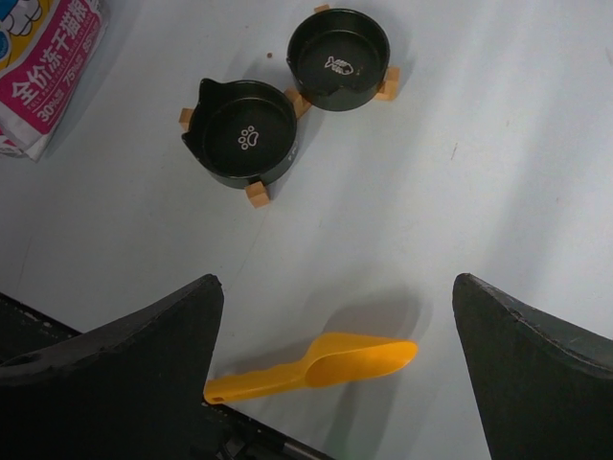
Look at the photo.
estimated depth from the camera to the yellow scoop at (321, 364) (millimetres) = 428
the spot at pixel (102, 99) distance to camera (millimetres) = 578
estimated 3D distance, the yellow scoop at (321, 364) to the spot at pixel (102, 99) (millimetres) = 456
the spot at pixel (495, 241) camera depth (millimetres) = 480
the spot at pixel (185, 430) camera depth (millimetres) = 117
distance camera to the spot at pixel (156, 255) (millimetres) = 516
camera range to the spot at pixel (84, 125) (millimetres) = 570
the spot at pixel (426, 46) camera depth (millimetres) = 555
